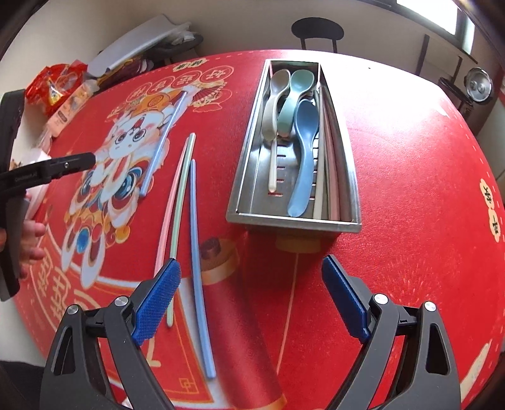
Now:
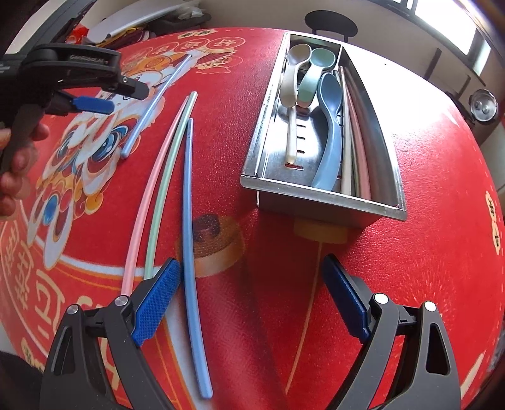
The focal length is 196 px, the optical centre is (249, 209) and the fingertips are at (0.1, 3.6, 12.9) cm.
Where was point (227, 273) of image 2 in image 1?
[227, 280]
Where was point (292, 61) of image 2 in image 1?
[274, 89]
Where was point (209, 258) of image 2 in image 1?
[213, 270]
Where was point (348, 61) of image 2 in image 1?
[324, 81]
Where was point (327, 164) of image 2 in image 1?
[297, 191]
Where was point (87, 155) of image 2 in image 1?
[110, 194]
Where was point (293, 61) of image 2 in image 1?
[275, 89]
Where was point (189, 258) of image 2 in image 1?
[199, 271]
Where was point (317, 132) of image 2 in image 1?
[297, 157]
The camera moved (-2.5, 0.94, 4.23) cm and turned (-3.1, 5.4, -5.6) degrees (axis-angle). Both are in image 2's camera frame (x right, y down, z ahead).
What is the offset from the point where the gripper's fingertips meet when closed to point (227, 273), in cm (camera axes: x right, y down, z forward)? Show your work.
In image 1: (227, 280)
Lens distortion: small
Corrected for the turn = (227, 280) rotated by (3.1, -5.4, 5.6) degrees = (202, 266)
Shift in x = 202 - 227 = -25 px
Pixels from centre = 202 - 249 = -47 px
Depth = (focal length * move right - pixels from centre * move ahead) / shift = (196 * (-2.5) - (-47) * 4.23) / (-25) = (-490 - (-198.81)) / (-25) = -291.19 / (-25) = 11.6 cm
Right of the camera = (x - centre x) * depth / focal length = (227 - 249) * 11.6 / 196 = -1.3 cm
Down from the camera = (y - centre y) * depth / focal length = (273 - 209) * 11.6 / 196 = 3.8 cm
Offset = (right, down, depth) - fingertips = (-1.3, 3.8, 11.6) - (0.1, 3.6, 12.9) = (-1.4, 0.2, -1.3) cm
Between the fingers? yes
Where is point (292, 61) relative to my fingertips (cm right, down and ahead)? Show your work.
In image 1: (274, 89)
Lens distortion: too large to triangulate
Depth: about 19.6 cm
Right of the camera: about 5.7 cm
Down from the camera: about -19.5 cm
Offset = (right, down, depth) - fingertips = (5.7, -19.5, 19.6) - (0.1, 3.6, 12.9) = (5.6, -23.1, 6.7) cm
Between the fingers? no
